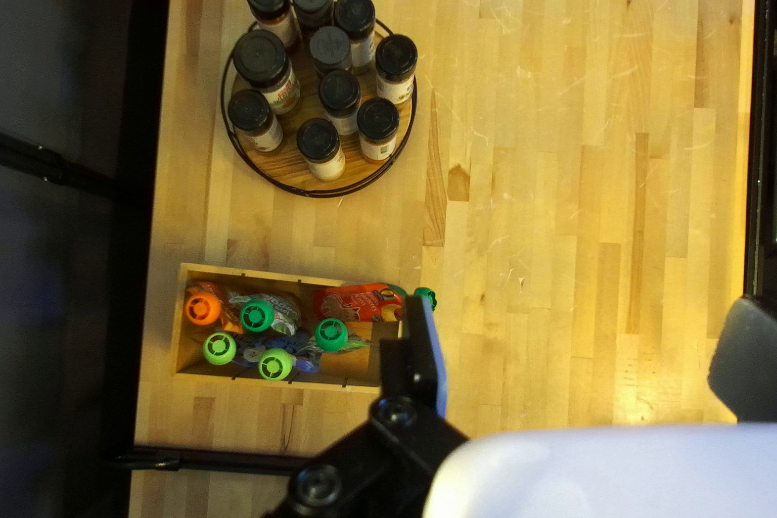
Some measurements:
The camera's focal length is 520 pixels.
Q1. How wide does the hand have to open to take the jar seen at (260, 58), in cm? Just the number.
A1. 4.8

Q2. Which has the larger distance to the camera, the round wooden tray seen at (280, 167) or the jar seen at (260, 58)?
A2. round wooden tray

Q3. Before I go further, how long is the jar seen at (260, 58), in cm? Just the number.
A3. 9.1

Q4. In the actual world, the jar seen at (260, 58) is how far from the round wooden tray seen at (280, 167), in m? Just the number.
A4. 0.148

